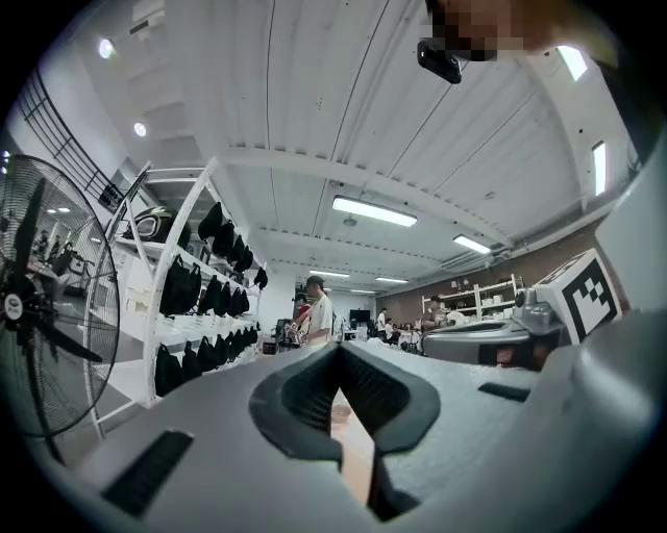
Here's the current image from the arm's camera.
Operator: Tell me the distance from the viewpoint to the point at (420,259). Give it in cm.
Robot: 400.7
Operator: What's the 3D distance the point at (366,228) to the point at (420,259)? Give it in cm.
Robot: 207.2
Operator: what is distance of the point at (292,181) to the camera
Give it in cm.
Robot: 202.1
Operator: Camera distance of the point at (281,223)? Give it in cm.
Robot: 305.7
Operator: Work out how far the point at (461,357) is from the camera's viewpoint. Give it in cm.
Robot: 10.5
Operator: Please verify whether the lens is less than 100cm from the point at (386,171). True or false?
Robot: False.
